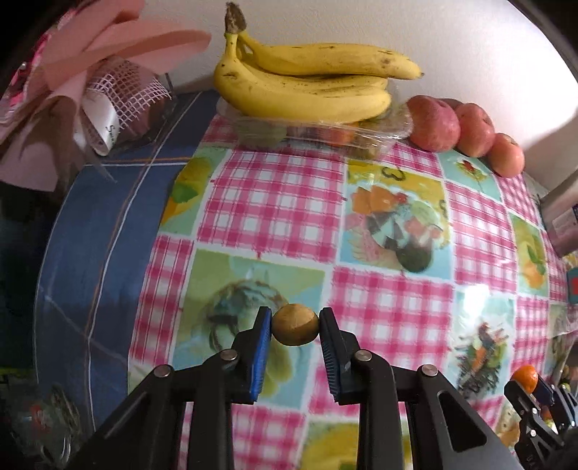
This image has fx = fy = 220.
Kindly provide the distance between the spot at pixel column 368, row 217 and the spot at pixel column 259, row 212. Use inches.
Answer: 3.8 in
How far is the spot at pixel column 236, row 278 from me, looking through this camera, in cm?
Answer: 17.6 cm
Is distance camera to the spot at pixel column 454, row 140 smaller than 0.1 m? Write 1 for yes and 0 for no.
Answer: 0
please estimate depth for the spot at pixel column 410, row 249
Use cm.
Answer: 18.0 cm
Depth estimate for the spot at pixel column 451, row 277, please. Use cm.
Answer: 17.2 cm
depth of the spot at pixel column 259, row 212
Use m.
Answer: 0.190 m
